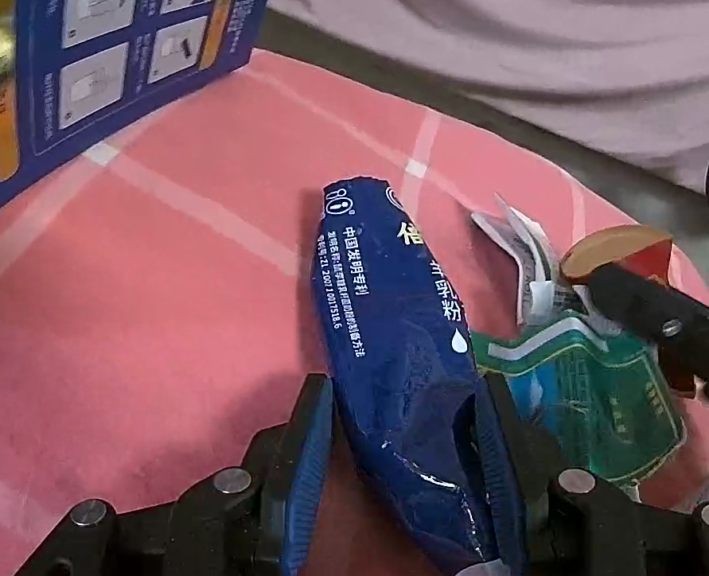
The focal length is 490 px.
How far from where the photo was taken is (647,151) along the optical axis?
93.2 centimetres

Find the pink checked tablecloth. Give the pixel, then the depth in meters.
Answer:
(79, 286), 0.124 meters

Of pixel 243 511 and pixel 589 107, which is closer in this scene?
pixel 243 511

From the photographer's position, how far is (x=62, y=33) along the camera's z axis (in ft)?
0.324

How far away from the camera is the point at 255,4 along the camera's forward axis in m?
0.173

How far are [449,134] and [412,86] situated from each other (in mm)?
825

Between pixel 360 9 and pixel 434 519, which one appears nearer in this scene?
pixel 434 519

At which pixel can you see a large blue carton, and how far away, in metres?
[0, 63], 0.086 metres

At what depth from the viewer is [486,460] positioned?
3.86 inches

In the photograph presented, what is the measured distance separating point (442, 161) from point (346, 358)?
0.160 metres

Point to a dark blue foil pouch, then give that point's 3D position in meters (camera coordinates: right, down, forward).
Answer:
(398, 341), at (0.012, 0.014, 0.129)

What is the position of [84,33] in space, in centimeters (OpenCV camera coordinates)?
(-7.6, -6.8, 10.6)

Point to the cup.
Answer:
(625, 250)

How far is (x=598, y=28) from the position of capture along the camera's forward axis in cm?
76.4

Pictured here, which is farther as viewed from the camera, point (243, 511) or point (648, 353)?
point (648, 353)

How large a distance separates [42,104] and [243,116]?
0.337 ft

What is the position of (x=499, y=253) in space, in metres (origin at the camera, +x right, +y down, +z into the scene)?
(0.068, -0.016, 0.224)

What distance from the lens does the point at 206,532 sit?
0.068m

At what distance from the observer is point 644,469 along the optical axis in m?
0.130

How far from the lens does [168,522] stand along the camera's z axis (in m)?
0.076

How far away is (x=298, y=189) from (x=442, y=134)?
0.407 feet

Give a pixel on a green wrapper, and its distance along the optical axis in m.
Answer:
[589,389], 0.147 m
